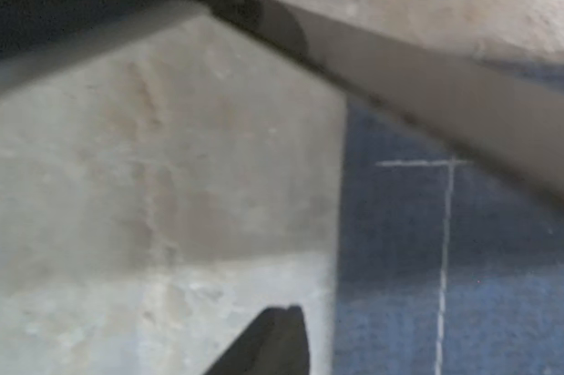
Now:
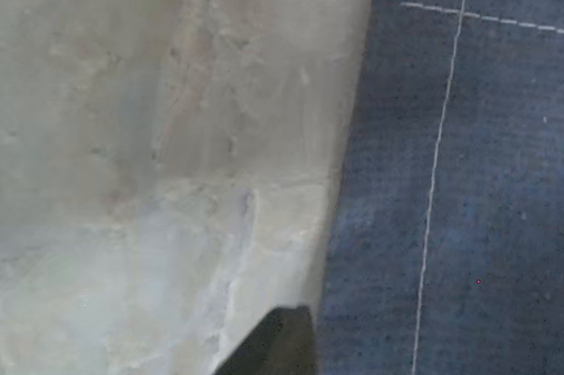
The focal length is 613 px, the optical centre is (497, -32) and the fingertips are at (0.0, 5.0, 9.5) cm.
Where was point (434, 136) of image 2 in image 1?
[435, 307]
